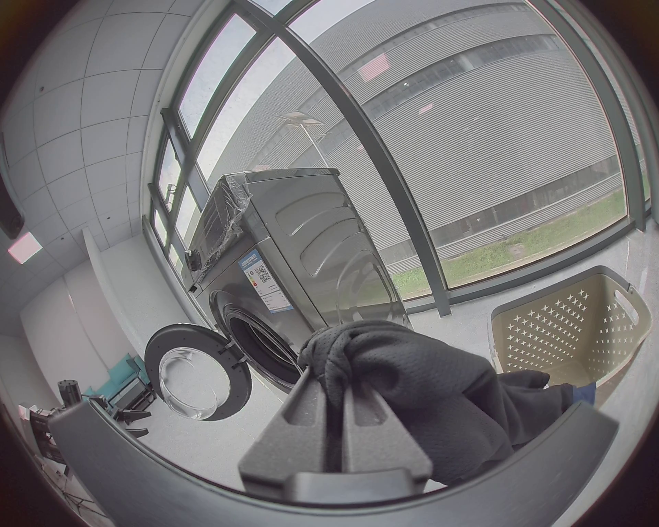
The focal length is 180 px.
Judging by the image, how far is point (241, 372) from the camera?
0.571 meters

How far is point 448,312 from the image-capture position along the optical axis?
2.677 ft

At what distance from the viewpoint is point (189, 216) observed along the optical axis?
1883mm

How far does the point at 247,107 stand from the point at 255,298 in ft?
4.581

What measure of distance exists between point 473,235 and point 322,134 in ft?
3.155

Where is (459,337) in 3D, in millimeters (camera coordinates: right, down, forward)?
(585, 338, 660)

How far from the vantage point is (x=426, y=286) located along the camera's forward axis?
977 millimetres

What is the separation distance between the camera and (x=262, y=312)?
0.332 m

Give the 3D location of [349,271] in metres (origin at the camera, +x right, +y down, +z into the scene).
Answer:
(0.047, 0.020, 0.412)

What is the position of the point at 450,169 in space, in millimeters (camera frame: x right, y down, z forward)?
(572, -441, 683)

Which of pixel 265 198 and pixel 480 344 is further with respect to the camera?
pixel 480 344

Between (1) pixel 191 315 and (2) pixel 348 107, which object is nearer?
(2) pixel 348 107

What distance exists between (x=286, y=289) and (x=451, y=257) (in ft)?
3.074

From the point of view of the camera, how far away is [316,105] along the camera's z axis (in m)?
0.771

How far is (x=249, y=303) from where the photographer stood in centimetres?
34.7

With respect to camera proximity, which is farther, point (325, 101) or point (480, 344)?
point (325, 101)

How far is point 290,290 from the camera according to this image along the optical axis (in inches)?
10.68

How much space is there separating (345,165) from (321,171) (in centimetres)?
49.8

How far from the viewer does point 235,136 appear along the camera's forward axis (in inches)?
43.09

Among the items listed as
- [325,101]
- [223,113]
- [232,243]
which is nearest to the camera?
[232,243]

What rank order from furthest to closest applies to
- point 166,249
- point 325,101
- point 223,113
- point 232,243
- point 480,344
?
point 166,249, point 223,113, point 325,101, point 480,344, point 232,243

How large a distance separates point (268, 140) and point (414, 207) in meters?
0.999

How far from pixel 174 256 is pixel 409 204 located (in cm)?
386.9
